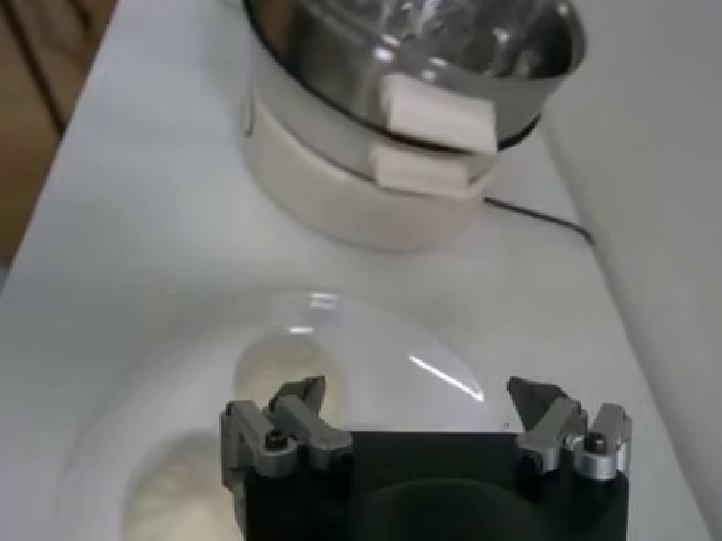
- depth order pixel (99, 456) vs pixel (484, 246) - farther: pixel (484, 246)
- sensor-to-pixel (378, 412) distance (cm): 38.5
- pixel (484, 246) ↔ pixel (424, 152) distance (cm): 18.3
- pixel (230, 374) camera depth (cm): 37.0
